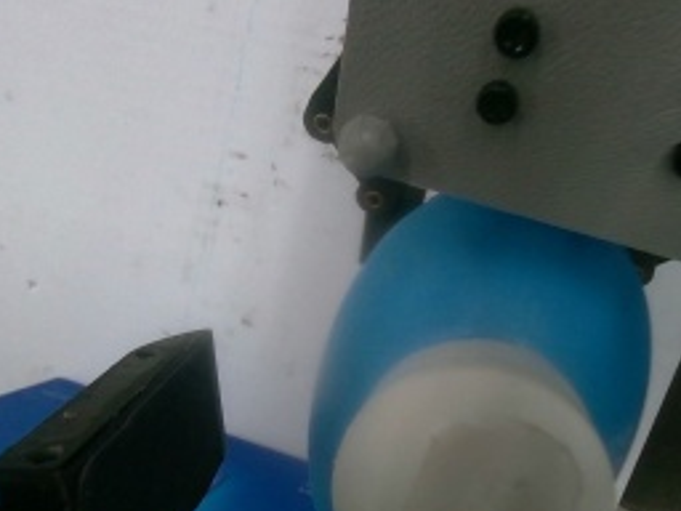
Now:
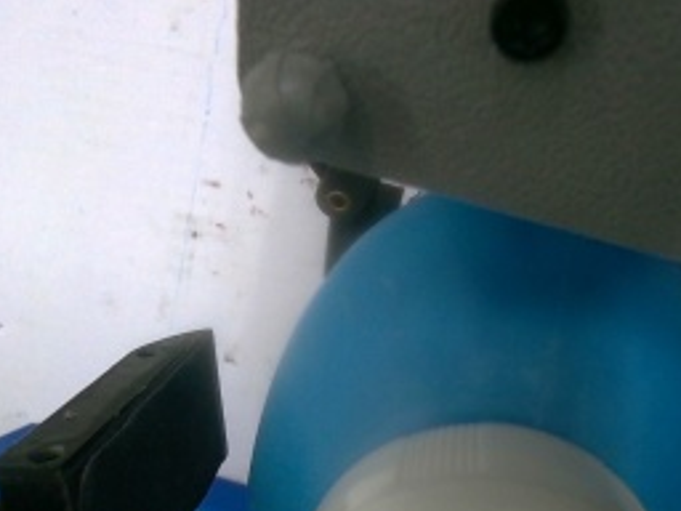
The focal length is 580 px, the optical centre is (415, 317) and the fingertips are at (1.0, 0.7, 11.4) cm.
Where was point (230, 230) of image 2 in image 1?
[253, 199]
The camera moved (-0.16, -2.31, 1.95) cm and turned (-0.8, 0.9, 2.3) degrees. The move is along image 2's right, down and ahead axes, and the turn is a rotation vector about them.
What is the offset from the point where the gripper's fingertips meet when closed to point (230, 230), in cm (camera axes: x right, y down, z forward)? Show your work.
In image 1: (253, 199)
Lens distortion: small
With the camera's turn undone = (253, 199) rotated by (0.8, -0.9, -2.3) degrees = (238, 197)
Shift in y = 197 − 230 = -33 px
Pixels from centre = 197 − 317 = -120 px
Depth = (focal length × move down − pixels from centre × move ahead) ÷ shift = (580 × (-2.31) − (-120) × 1.95) ÷ (-33) = (-1339.8 − (-234)) ÷ (-33) = -1105.8 ÷ (-33) = 33.5 cm
Right of the camera = (x − centre x) × depth ÷ focal length = (230 − 415) × 33.5 ÷ 580 = -10.7 cm
Down from the camera = (y − centre y) × depth ÷ focal length = (230 − 317) × 33.5 ÷ 580 = -5.0 cm
Offset = (right, down, depth) − fingertips = (-10.7, -5.0, 33.5) − (1.0, 0.7, 11.4) = (-11.7, -5.7, 22.1) cm
Between the fingers? no
